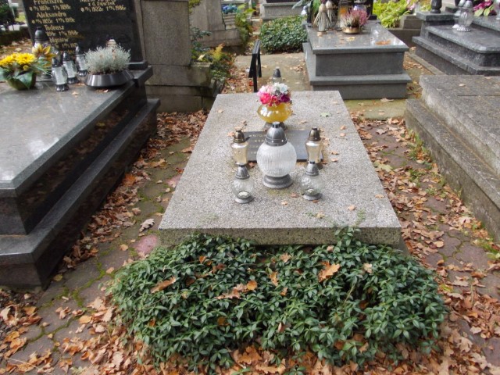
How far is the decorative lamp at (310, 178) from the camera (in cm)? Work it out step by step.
Edges: (311, 161), (310, 201)
Real size ~ 18.2 cm
Apparent size = sqrt((311 - 310)**2 + (201 - 161)**2) = 40 px
Focal length ~ 400 px
Depth = focal length * real size / apparent size = 400 * 18.2 / 40 = 182.0 cm
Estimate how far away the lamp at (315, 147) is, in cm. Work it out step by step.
Edges: (318, 128), (318, 167)
Real size ~ 20.4 cm
Apparent size = 167 - 128 = 39 px
Depth = focal length * real size / apparent size = 400 * 20.4 / 39 = 209.2 cm
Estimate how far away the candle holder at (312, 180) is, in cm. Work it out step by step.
Edges: (309, 161), (312, 201)
Real size ~ 18.2 cm
Apparent size = sqrt((312 - 309)**2 + (201 - 161)**2) = 40 px
Depth = focal length * real size / apparent size = 400 * 18.2 / 40 = 182.0 cm
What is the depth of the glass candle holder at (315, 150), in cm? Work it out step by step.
Edges: (317, 127), (317, 166)
Real size ~ 20.1 cm
Apparent size = 166 - 127 = 39 px
Depth = focal length * real size / apparent size = 400 * 20.1 / 39 = 206.2 cm
